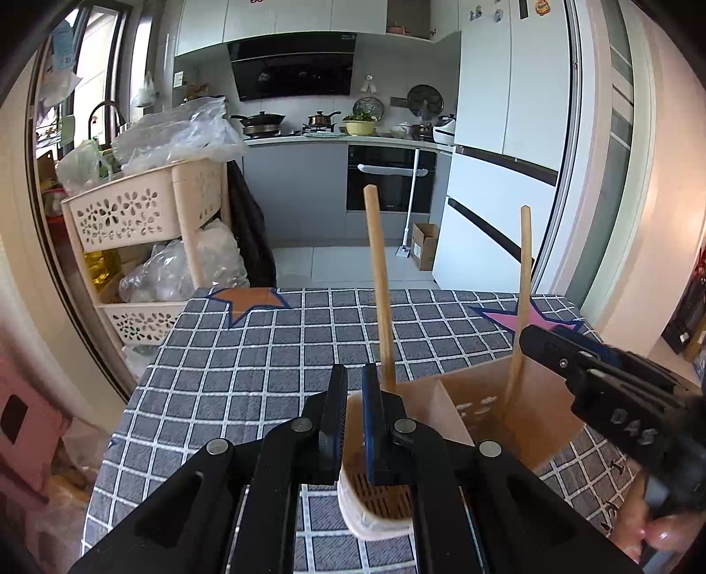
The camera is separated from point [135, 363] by 582 millimeters.
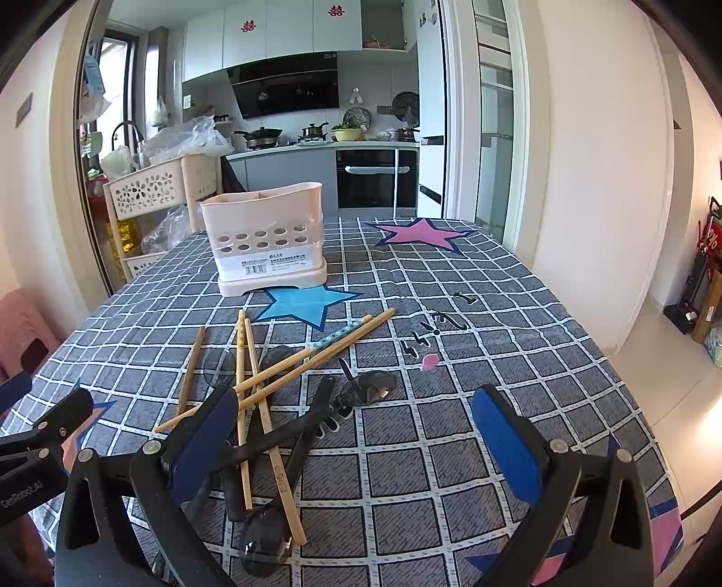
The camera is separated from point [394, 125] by 2094 millimeters.
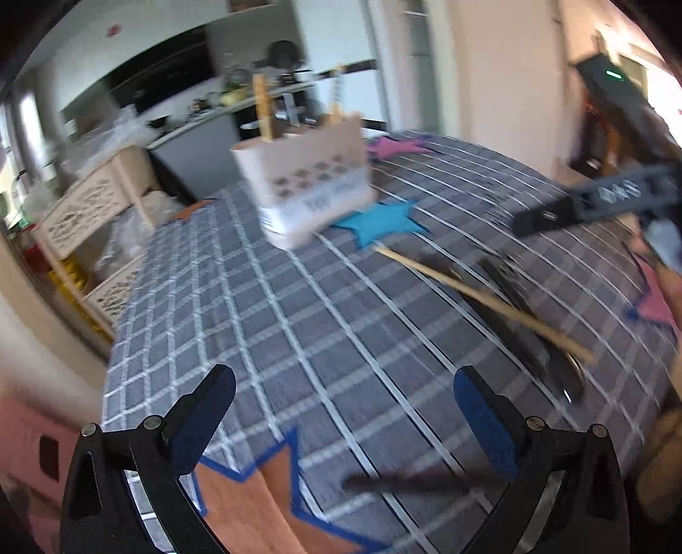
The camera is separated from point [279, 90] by 1447 millimeters.
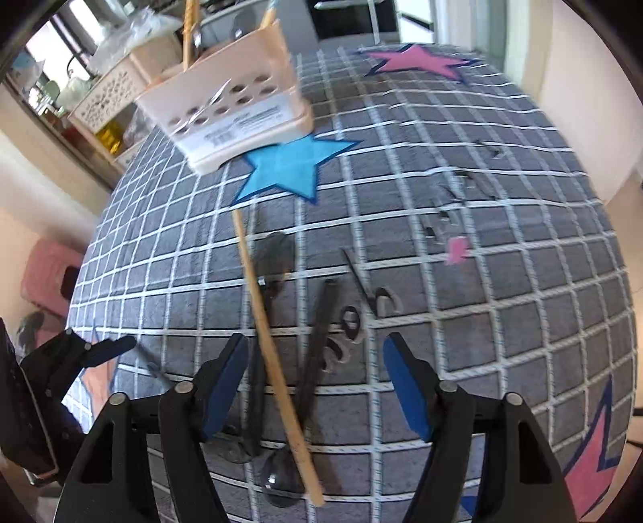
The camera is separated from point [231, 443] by 139 millimeters.
